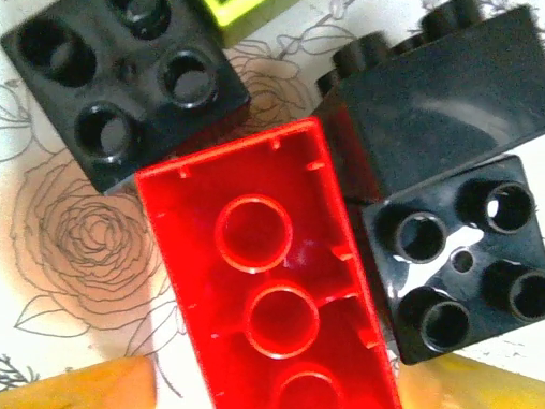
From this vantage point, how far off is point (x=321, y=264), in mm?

It's about 74 mm away.

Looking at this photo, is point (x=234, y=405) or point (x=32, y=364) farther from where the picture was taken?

My answer is point (x=32, y=364).

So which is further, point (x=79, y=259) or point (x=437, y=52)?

Farther: point (x=79, y=259)

